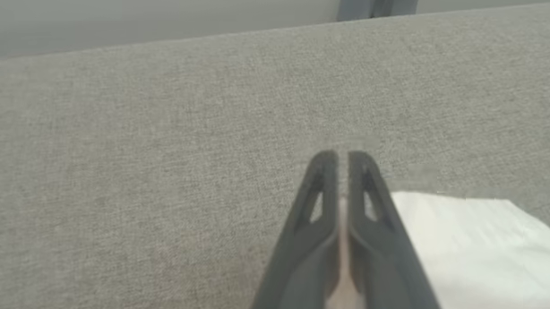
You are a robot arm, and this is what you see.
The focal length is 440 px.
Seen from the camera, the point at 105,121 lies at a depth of 0.197 metres.
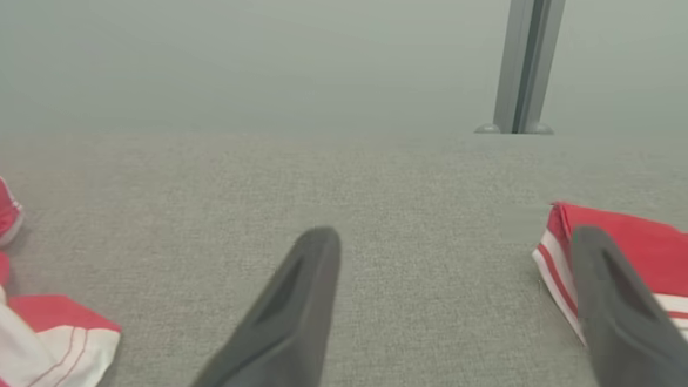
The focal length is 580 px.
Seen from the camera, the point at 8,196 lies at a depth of 0.301 metres.
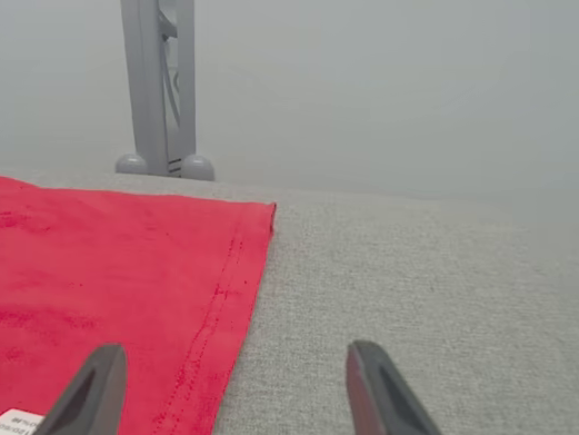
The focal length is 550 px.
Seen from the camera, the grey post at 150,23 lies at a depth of 0.572 metres.
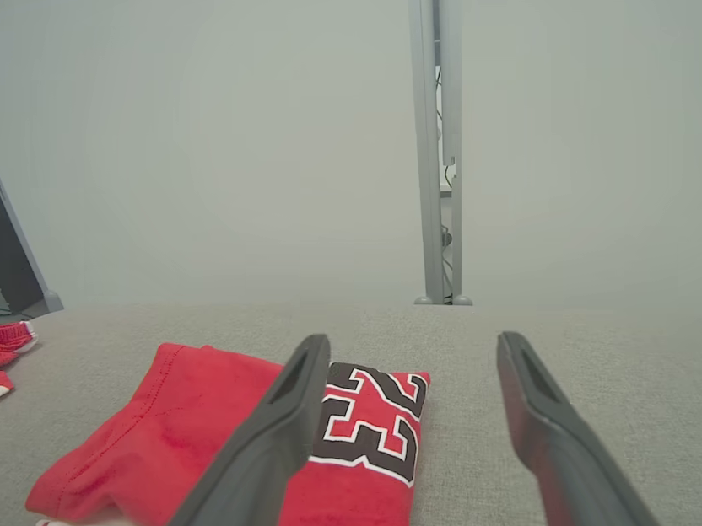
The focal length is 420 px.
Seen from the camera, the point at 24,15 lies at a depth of 0.877 metres.
